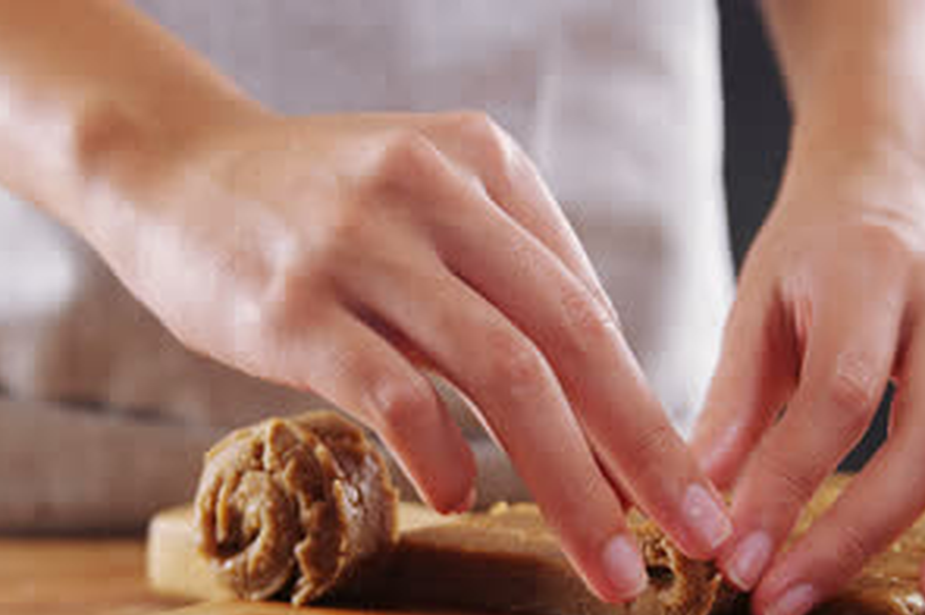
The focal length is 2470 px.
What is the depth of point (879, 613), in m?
0.559
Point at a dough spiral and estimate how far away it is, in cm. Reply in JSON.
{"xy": [296, 509], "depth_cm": 61.2}
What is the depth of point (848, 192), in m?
0.666
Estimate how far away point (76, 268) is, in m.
0.795
